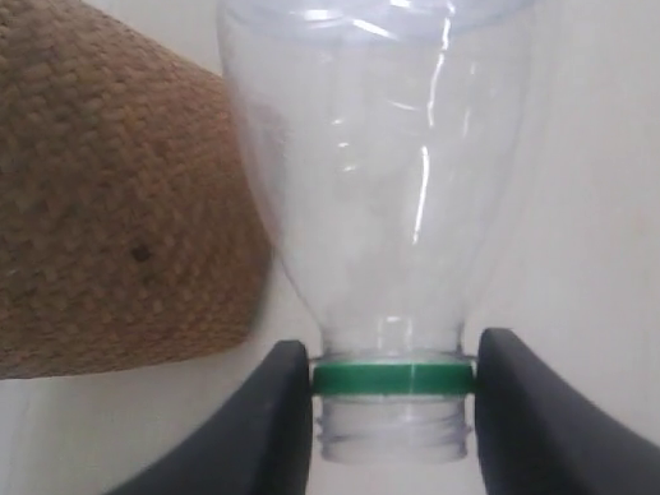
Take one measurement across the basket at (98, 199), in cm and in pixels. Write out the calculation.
Actual size ≈ 18.0 cm
Edge pixels: (123, 24), (123, 369)
Size in the image = 369 - 24 = 345 px
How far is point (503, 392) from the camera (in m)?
0.109
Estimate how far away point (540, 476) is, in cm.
8.9
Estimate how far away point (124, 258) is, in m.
0.298
